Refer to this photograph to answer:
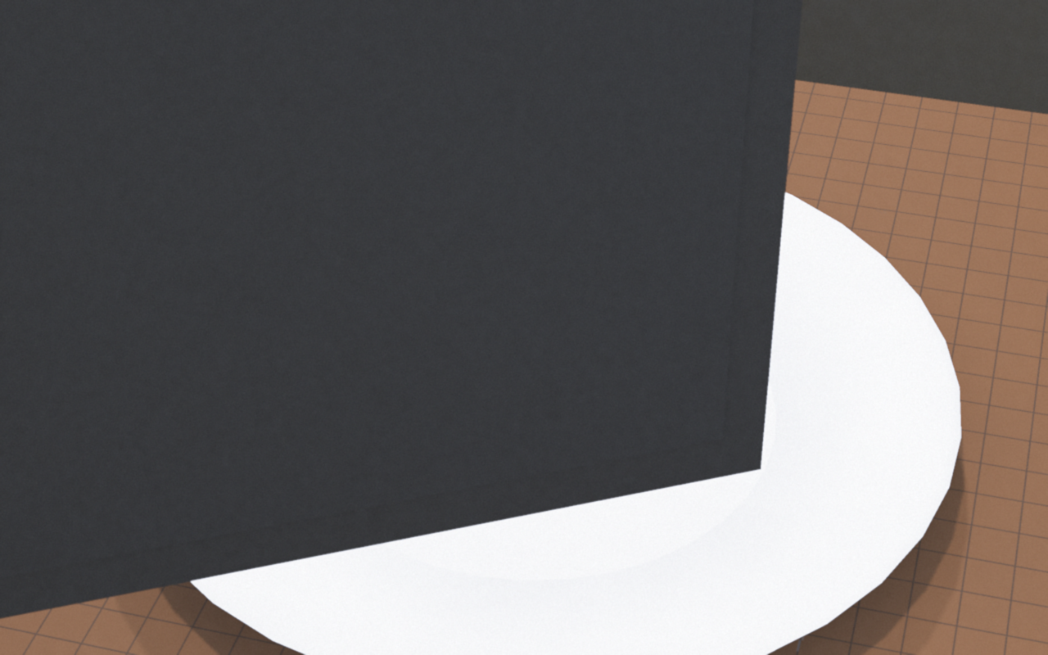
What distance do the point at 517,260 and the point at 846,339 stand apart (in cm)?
30.7

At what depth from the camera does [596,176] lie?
35.2cm

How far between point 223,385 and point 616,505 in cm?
25.9

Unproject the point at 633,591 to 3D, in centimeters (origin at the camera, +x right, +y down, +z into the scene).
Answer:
(3.1, 7.4, 56.9)

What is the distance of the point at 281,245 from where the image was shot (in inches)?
13.52

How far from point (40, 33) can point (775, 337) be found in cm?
38.5

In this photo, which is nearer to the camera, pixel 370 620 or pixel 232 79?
pixel 232 79

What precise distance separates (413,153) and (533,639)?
0.240m

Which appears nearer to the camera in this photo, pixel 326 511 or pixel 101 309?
pixel 101 309

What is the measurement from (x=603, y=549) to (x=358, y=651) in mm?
84

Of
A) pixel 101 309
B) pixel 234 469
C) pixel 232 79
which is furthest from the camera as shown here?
pixel 234 469

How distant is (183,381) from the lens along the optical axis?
356mm

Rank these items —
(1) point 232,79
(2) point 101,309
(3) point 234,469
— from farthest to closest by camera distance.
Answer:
(3) point 234,469 → (2) point 101,309 → (1) point 232,79

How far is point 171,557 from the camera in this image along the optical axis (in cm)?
38.2

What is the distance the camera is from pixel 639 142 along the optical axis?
35.0cm

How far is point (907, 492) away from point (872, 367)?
60 millimetres

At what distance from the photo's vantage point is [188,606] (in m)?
0.577

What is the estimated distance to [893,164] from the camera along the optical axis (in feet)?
2.440

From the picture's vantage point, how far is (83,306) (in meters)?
0.341

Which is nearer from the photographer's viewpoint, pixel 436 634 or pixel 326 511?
pixel 326 511

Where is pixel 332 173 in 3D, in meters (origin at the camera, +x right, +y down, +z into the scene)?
(-0.032, -0.026, 0.337)

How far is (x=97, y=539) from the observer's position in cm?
37.3

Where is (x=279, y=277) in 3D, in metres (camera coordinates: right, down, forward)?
(-0.042, -0.008, 0.348)
